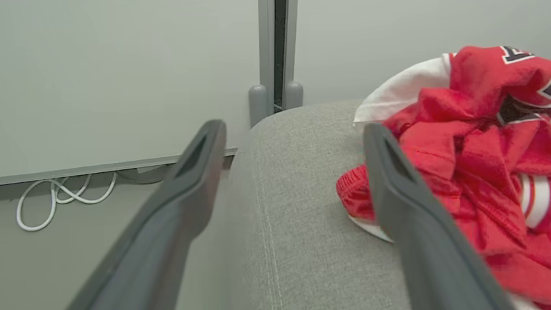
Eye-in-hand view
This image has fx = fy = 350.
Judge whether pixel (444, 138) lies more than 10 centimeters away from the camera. yes
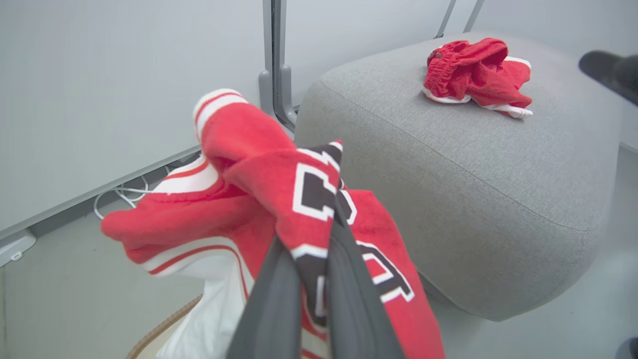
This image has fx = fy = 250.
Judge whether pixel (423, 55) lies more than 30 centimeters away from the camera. yes
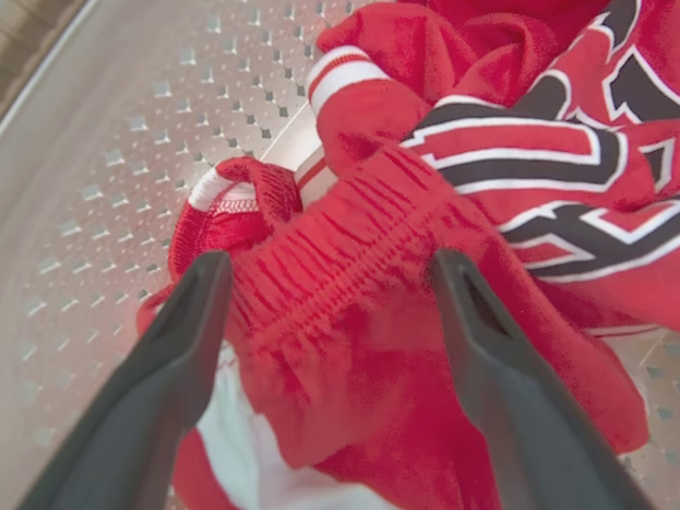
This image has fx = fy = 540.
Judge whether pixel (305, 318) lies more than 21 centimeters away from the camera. no
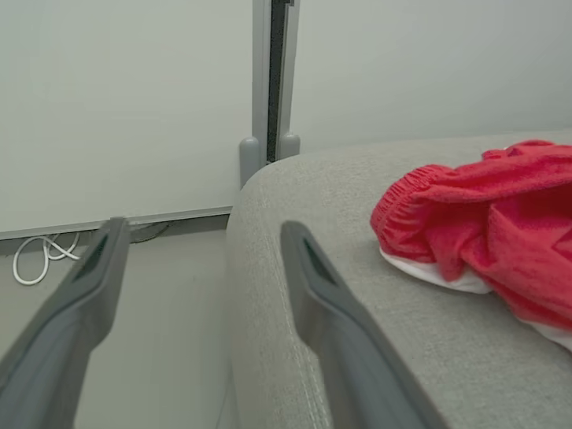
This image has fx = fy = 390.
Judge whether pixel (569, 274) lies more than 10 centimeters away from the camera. yes
